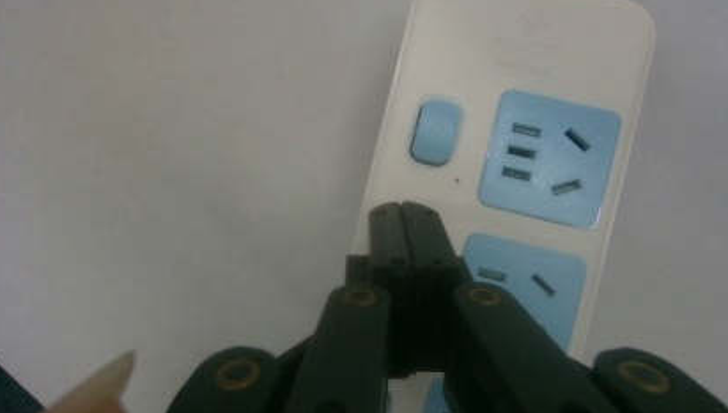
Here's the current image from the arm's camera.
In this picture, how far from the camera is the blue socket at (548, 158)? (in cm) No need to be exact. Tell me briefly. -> The camera is 11 cm from the blue socket at (548, 158).
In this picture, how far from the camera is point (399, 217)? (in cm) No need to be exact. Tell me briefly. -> The camera is 10 cm from point (399, 217).
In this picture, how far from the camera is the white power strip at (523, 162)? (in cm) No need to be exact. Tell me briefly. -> The camera is 11 cm from the white power strip at (523, 162).
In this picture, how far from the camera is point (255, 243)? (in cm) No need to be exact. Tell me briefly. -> The camera is 14 cm from point (255, 243).
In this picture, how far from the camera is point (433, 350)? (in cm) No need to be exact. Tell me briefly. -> The camera is 8 cm from point (433, 350).
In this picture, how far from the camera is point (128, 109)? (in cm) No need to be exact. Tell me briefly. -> The camera is 15 cm from point (128, 109).
